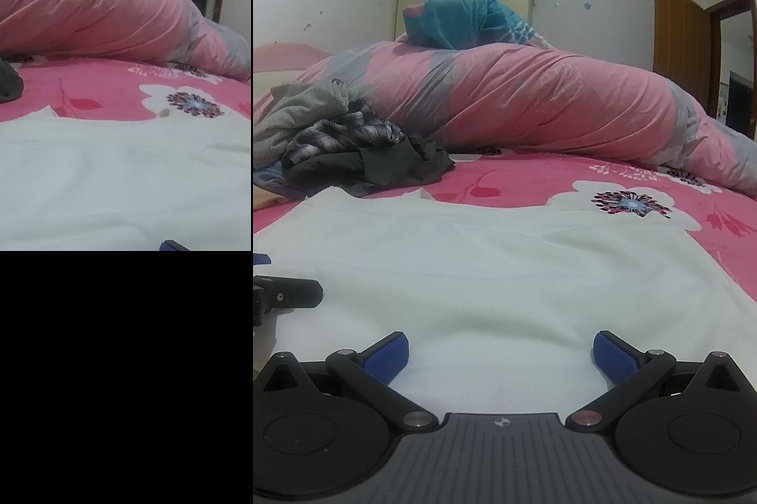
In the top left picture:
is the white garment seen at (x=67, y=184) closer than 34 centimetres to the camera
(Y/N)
Y
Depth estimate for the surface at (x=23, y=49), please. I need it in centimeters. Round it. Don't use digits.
fifty-nine centimetres
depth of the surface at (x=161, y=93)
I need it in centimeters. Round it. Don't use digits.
fifty-five centimetres
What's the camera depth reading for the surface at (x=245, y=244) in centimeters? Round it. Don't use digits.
seventeen centimetres
